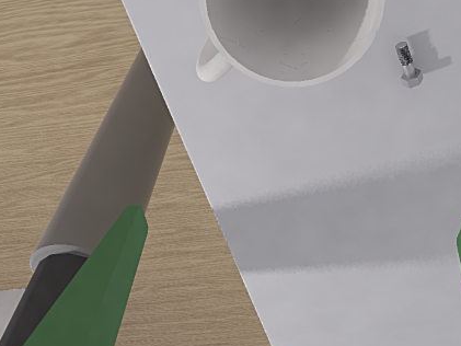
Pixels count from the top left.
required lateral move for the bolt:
Right.
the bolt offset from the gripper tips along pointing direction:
19.2 centimetres.
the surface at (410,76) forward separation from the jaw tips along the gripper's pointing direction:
19.2 centimetres.
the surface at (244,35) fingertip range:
13.3 centimetres.
